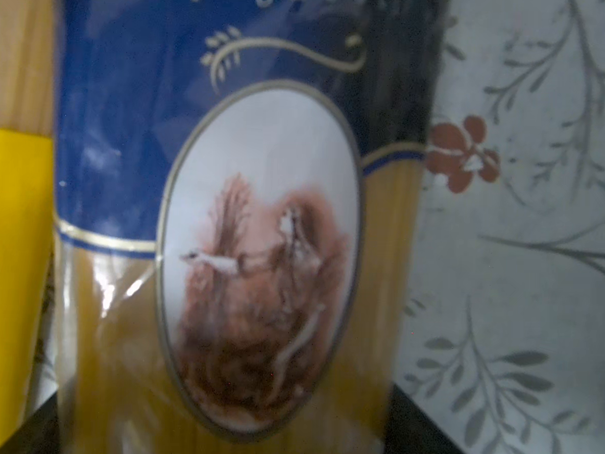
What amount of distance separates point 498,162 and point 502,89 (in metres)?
0.017

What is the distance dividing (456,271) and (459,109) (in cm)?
4.0

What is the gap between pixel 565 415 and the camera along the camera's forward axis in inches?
4.57

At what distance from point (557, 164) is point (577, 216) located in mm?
14

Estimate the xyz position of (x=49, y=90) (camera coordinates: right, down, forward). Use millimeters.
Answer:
(-55, -28, 64)

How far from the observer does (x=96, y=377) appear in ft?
0.184

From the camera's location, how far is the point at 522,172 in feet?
0.332

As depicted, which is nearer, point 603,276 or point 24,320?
point 24,320

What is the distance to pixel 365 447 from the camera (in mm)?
77

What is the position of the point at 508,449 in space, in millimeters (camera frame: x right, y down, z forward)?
(55, 57, 116)

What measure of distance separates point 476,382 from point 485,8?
9.1cm

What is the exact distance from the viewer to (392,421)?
0.300 ft

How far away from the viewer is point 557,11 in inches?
3.73

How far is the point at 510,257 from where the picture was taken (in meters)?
0.105

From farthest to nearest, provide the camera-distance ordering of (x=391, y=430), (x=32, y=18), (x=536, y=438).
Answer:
(x=536, y=438), (x=391, y=430), (x=32, y=18)

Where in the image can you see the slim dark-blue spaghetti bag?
[234,215]

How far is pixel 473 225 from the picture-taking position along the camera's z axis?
0.102 m

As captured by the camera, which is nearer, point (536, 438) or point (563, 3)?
point (563, 3)
